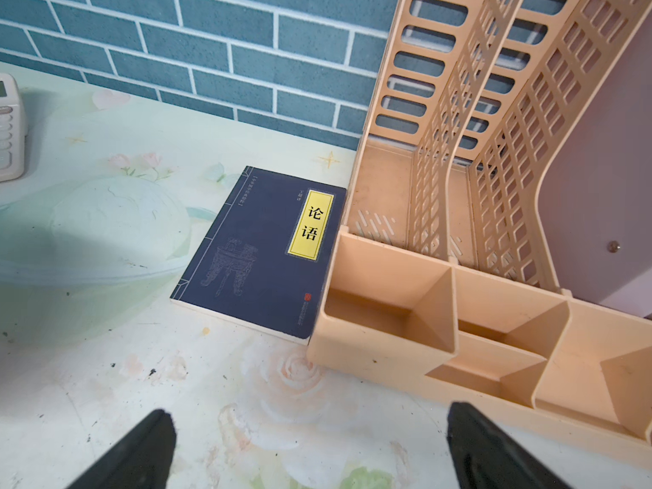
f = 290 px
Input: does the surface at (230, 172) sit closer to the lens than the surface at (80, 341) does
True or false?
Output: false
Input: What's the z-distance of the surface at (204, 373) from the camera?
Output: The depth of the surface at (204, 373) is 225 millimetres.
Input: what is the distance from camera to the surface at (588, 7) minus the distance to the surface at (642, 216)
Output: The depth of the surface at (588, 7) minus the depth of the surface at (642, 216) comes out to 79 millimetres.
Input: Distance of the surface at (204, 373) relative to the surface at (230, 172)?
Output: The surface at (230, 172) and the surface at (204, 373) are 232 millimetres apart.
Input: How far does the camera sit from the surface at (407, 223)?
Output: The camera sees the surface at (407, 223) at a depth of 365 millimetres.
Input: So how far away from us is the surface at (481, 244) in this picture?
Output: From the viewpoint of this photo, the surface at (481, 244) is 355 millimetres away.
